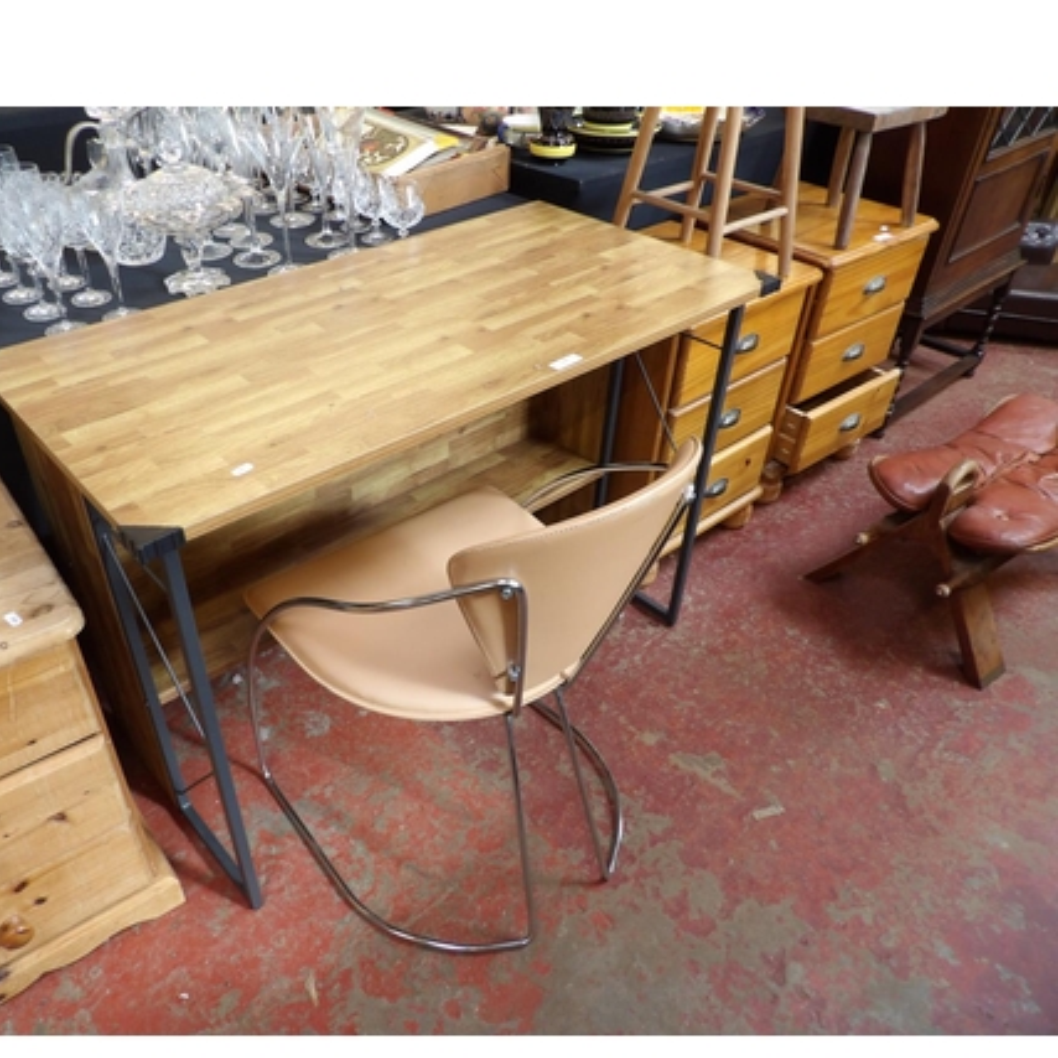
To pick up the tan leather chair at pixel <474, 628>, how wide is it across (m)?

It's about 0.50 meters across.

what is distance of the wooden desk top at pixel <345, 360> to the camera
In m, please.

Approximately 1.68 meters.

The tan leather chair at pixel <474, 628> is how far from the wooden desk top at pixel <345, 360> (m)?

That's roughly 0.45 meters.

